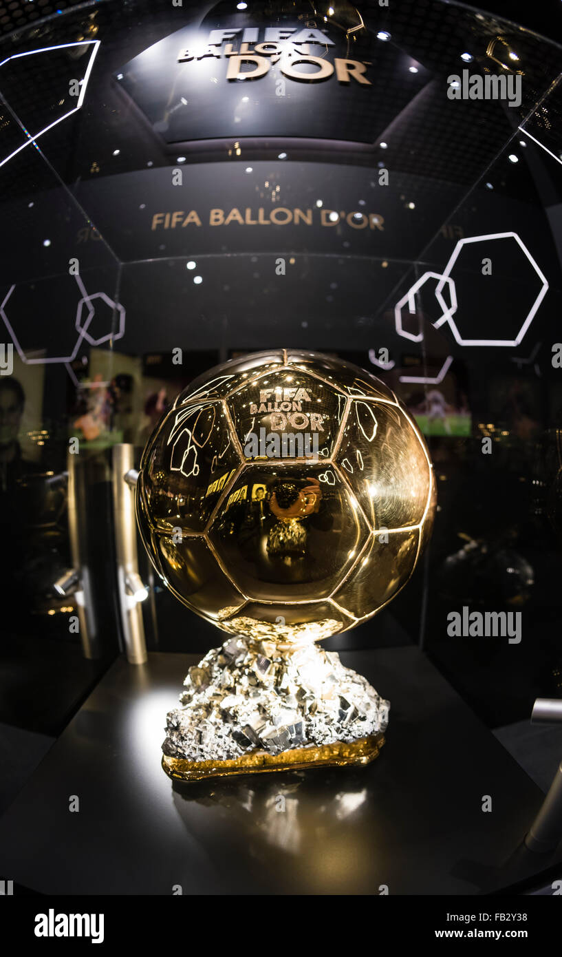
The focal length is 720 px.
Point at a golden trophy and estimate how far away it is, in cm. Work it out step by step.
Pixel: (282, 552)
Endpoints: (263, 770), (297, 353)
Apparent size = √((297 − 263)² + (770 − 353)²) = 418 px
Real size ≈ 28.7 cm
Distance from the camera = focal length × real size / apparent size = 720 × 28.7 / 418 = 49.4 cm
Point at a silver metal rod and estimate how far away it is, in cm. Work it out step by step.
Pixel: (128, 554)
Endpoints: (120, 443), (135, 663)
Apparent size = √((135 − 120)² + (663 − 443)²) = 221 px
Real size ≈ 21.2 cm
Distance from the camera = focal length × real size / apparent size = 720 × 21.2 / 221 = 69.1 cm
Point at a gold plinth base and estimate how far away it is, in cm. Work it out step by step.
Pixel: (278, 761)
Endpoints: (166, 770), (382, 745)
Apparent size = √((382 − 166)² + (770 − 745)²) = 217 px
Real size ≈ 16.3 cm
Distance from the camera = focal length × real size / apparent size = 720 × 16.3 / 217 = 54.1 cm
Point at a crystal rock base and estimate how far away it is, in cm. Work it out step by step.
Pixel: (272, 712)
Endpoints: (168, 721), (388, 702)
Apparent size = √((388 − 168)² + (721 − 702)²) = 221 px
Real size ≈ 16.7 cm
Distance from the camera = focal length × real size / apparent size = 720 × 16.7 / 221 = 54.4 cm
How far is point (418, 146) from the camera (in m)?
0.617
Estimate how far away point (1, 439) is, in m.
0.569
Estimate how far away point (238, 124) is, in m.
0.587
